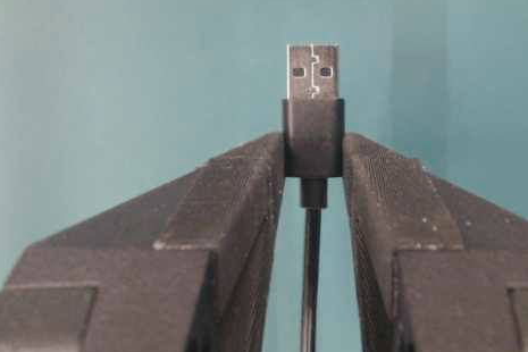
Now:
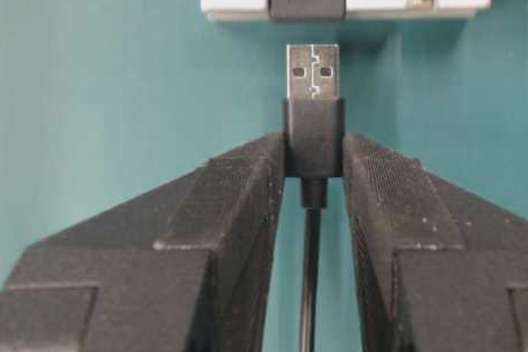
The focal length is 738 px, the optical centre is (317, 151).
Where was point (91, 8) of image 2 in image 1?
out of view
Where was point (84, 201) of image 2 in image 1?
[107, 77]
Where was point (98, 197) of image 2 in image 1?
[119, 73]
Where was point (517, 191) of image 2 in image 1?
[499, 66]
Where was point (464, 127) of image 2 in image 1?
[450, 9]
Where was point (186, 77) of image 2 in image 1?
out of view
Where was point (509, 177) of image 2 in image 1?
[491, 54]
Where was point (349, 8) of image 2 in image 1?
out of view
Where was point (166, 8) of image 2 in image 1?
out of view
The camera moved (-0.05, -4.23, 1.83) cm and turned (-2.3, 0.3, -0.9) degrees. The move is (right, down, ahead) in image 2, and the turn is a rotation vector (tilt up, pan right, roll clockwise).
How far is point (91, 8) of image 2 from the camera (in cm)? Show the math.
Match in image 1: out of view, so can't triangulate
Depth ≈ 18.5 cm
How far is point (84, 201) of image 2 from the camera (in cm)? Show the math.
Match in image 1: (107, 77)
Lens distortion: small
Corrected for the turn = (107, 77) rotated by (2.3, -0.3, 0.9) degrees = (103, 43)
Parallax in y = 43 − 201 = -158 px
Pixels from centre = 43 − 151 = -108 px
Depth = (focal length × move down − pixels from centre × move ahead) / parallax = (738 × (-4.23) − (-108) × 1.83) / (-158) = (-3121.74 − (-197.64)) / (-158) = -2924.1 / (-158) = 18.5 cm
